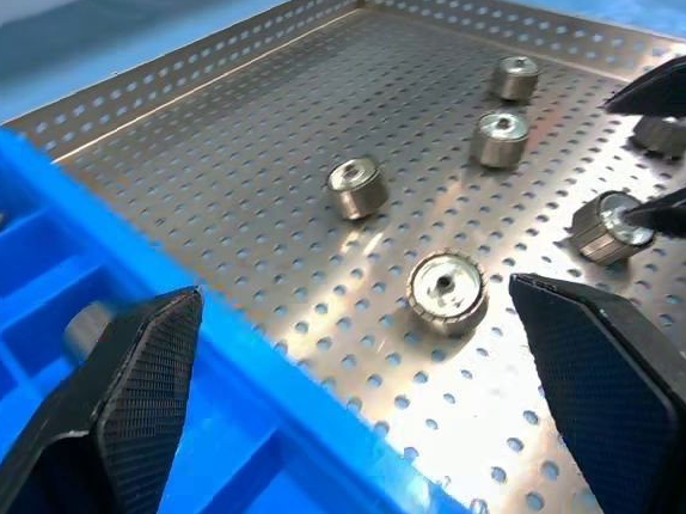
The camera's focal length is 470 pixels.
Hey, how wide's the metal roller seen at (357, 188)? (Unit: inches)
1.4 in.

